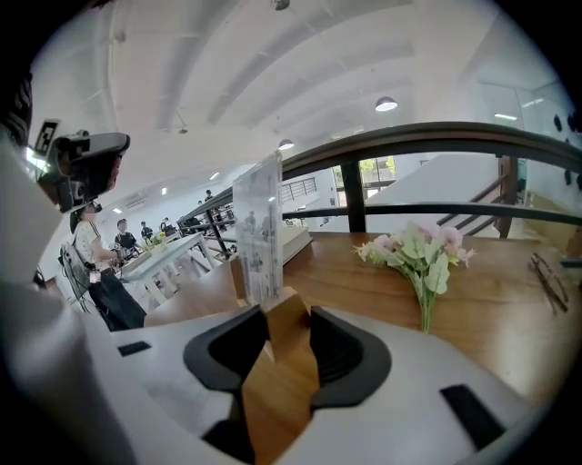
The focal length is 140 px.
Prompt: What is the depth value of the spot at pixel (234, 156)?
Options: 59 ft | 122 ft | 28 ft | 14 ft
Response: 14 ft

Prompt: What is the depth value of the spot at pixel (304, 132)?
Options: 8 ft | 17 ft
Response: 17 ft

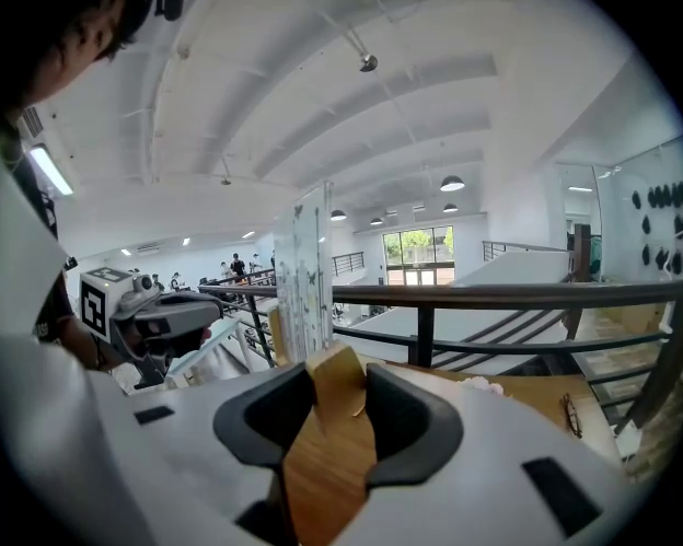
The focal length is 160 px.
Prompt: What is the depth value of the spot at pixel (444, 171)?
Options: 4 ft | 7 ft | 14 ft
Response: 14 ft

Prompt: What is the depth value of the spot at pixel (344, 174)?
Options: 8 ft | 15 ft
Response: 15 ft

